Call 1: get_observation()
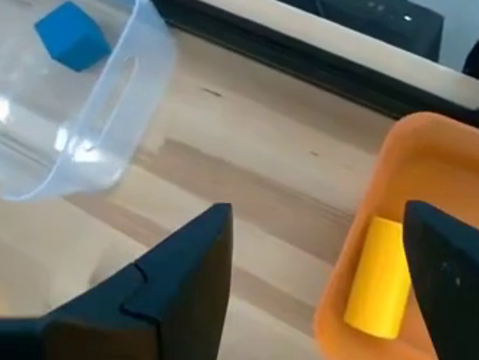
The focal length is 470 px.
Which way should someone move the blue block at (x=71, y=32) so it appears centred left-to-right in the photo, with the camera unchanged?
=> Right.
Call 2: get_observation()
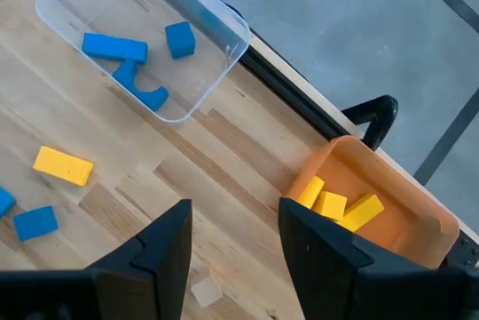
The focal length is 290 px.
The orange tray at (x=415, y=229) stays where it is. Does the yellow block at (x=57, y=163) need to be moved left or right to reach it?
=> Right.
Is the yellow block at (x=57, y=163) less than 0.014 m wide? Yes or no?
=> No.
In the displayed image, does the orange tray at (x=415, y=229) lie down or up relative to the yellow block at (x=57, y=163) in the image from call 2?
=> Down.
